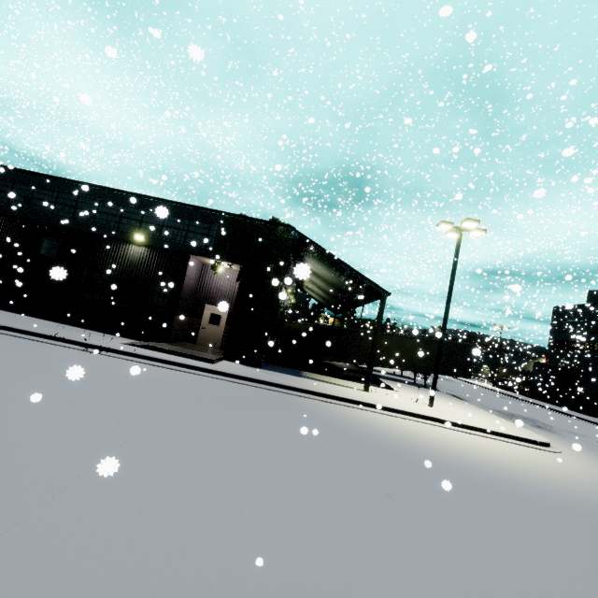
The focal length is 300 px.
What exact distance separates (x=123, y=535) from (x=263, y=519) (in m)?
1.76

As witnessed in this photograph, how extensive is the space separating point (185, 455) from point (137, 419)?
1.92 m

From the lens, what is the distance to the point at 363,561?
12.8 feet

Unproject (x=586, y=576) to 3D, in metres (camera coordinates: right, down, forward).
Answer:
(4.42, 4.26, 4.60)

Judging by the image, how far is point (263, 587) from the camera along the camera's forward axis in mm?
3178

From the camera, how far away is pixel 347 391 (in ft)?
48.3

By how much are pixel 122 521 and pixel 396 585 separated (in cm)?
342

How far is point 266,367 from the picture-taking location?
16.5 m

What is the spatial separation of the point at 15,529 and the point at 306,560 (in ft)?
10.7

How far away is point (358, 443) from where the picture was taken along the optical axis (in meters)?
8.35

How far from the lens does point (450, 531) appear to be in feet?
16.4

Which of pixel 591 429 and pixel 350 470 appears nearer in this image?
pixel 350 470

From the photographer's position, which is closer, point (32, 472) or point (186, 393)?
point (32, 472)

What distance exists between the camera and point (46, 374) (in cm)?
840

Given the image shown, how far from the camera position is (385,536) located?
177 inches

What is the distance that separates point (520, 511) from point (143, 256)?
18139 mm

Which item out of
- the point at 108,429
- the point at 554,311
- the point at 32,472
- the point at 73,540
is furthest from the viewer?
the point at 554,311

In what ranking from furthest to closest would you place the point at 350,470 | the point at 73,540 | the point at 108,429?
the point at 350,470 > the point at 108,429 > the point at 73,540

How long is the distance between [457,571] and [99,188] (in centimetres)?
2101

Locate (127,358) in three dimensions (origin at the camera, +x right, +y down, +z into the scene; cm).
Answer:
(-701, 243, 1223)

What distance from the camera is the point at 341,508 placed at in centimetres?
497

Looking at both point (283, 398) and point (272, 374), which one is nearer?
point (283, 398)

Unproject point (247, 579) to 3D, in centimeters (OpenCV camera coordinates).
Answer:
(-56, 302, 322)
